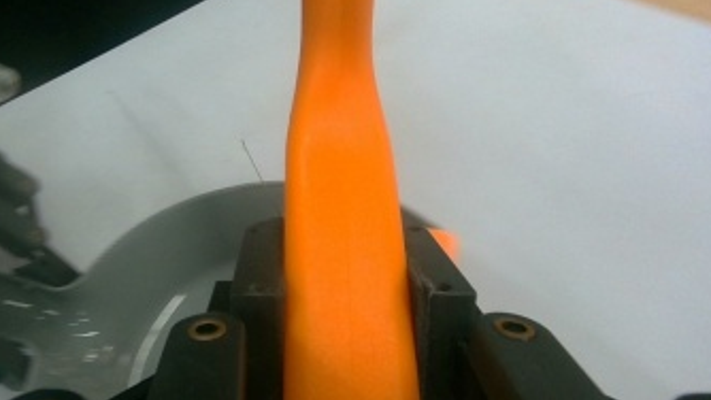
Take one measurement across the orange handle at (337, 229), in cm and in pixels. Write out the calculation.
True span: about 2.2 cm
Edges: (286, 229), (401, 229)
Span in the image = 401 - 286 = 115 px
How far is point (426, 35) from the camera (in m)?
0.307
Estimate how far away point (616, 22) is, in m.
0.286
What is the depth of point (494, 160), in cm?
24.0
